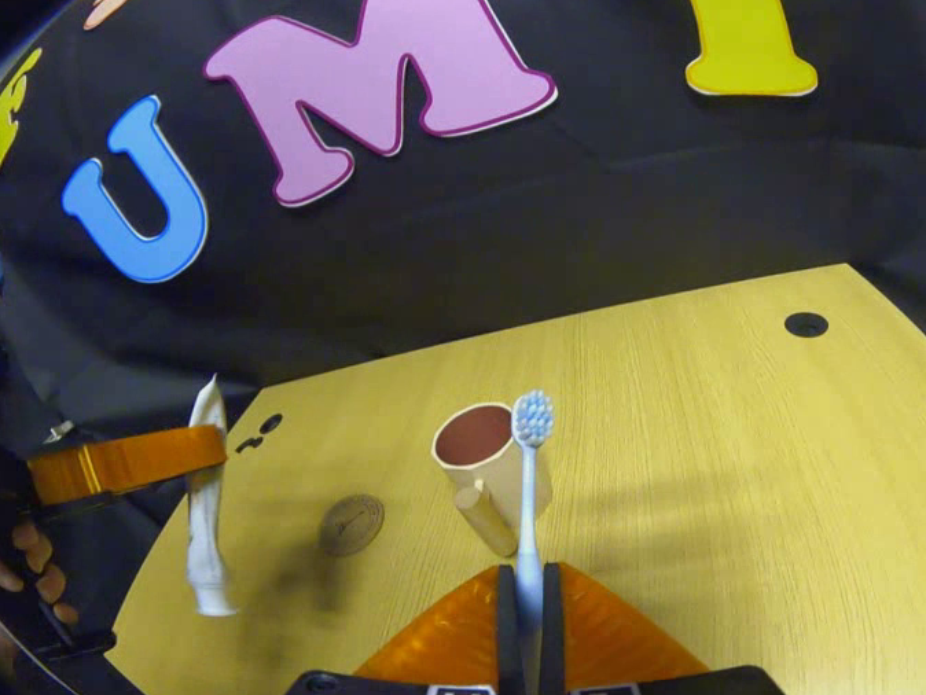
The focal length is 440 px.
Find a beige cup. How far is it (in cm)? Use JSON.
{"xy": [458, 445], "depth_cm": 38.0}
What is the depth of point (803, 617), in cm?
21.6
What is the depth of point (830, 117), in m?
0.358
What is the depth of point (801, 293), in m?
0.518
